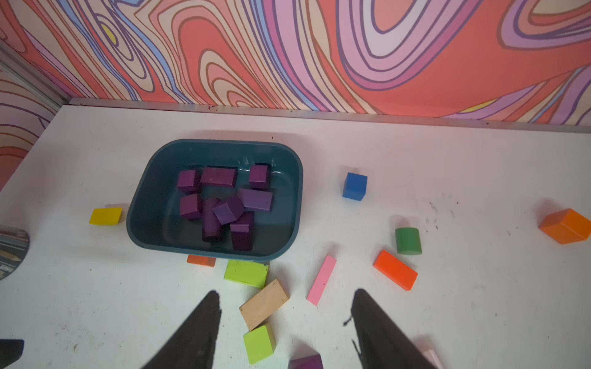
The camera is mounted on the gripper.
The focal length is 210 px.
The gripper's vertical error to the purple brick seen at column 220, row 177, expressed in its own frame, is 65 mm down.
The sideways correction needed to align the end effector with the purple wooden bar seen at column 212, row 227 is 113 mm left.
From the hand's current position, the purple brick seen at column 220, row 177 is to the left.
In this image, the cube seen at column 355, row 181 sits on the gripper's right.
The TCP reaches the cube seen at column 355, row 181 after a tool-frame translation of 108 mm right, 53 mm down and 230 mm forward.
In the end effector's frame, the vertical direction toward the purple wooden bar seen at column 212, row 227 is down.
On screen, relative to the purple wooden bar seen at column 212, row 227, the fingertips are lower.
